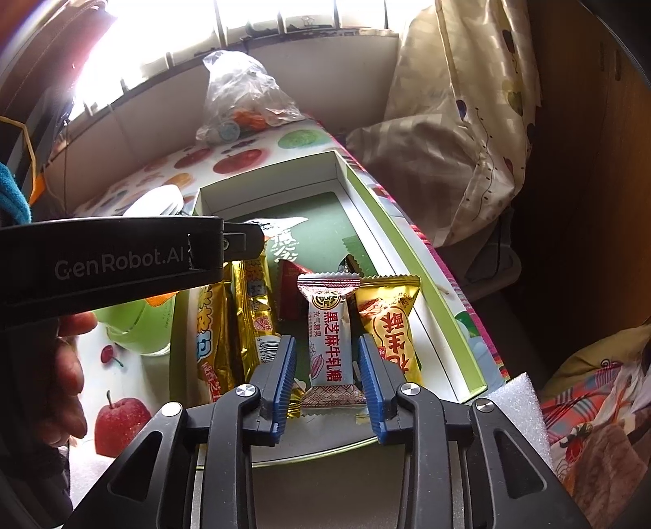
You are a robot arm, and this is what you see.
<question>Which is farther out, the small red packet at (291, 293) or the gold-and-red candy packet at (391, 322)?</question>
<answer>the small red packet</answer>
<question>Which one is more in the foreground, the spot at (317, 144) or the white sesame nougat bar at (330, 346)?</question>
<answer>the white sesame nougat bar at (330, 346)</answer>
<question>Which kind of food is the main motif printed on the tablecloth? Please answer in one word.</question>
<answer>Fruit</answer>
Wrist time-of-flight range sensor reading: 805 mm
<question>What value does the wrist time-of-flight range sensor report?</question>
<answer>The wrist time-of-flight range sensor reports 805 mm.</answer>
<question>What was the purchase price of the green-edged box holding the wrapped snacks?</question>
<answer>Cannot be determined from the photo.</answer>
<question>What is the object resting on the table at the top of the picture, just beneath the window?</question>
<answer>It is a crumpled, translucent plastic bag.</answer>
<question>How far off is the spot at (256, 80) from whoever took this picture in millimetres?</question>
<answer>330 mm</answer>
